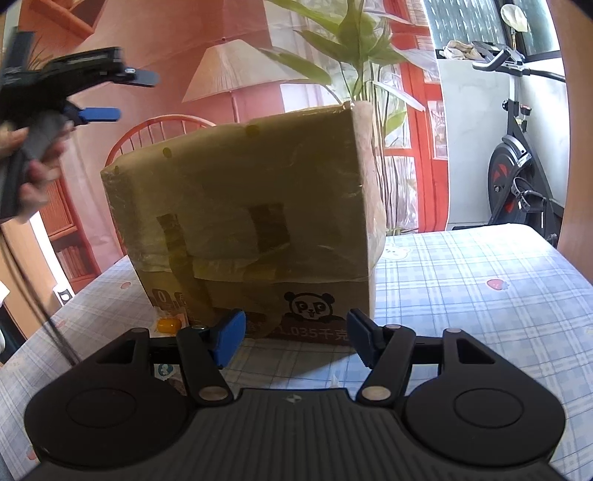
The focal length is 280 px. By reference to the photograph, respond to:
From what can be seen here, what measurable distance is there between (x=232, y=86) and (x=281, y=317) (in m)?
0.504

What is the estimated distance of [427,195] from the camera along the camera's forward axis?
616mm

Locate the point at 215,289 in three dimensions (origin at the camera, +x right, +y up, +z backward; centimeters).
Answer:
(-8.0, -4.4, -26.8)

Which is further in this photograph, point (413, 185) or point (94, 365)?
point (413, 185)

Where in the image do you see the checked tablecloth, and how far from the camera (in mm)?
(463,289), 281 mm

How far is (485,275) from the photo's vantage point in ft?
0.954

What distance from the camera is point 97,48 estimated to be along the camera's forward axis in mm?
431

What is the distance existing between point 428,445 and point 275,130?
18.3 cm

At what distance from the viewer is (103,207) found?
0.623m

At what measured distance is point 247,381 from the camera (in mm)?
235

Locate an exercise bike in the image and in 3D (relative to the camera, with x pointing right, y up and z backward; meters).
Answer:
(519, 155), at (0.928, 0.372, -0.812)

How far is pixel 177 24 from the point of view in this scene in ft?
1.436

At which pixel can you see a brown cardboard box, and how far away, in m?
(252, 207), 0.209 m

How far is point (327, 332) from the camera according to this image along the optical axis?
0.249m

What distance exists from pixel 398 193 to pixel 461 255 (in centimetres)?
29.4

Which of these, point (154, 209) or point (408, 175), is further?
point (408, 175)

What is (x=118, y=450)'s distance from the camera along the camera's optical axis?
3.3cm

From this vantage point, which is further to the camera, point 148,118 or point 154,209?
point 148,118

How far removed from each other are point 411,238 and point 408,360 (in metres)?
0.394

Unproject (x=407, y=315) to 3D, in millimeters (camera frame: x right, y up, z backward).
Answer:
(120, -73, -271)
